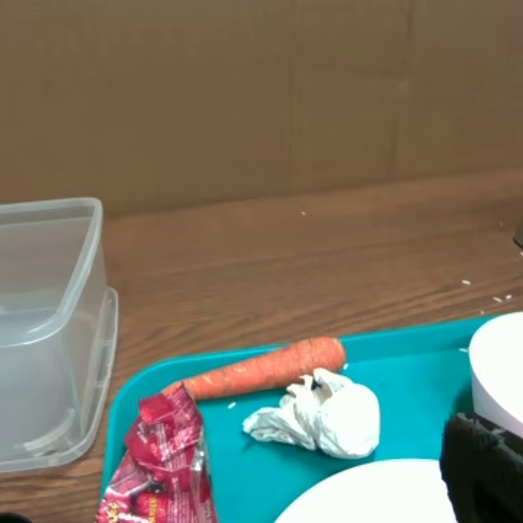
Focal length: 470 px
Project the centers of the orange carrot at 273,369 and the red wrapper at 157,493 onto the image's horizontal axis. Which end of the resulting interval, right or left, comes from the red wrapper at 157,493?
left
When a scanner sweeps this picture from top to bottom, does it reach the orange carrot at 273,369 later than the red wrapper at 157,493?
no
To shift a digital zoom from framing the red wrapper at 157,493 to framing the orange carrot at 273,369, which horizontal direction must the view pan in the image, right or left?
right
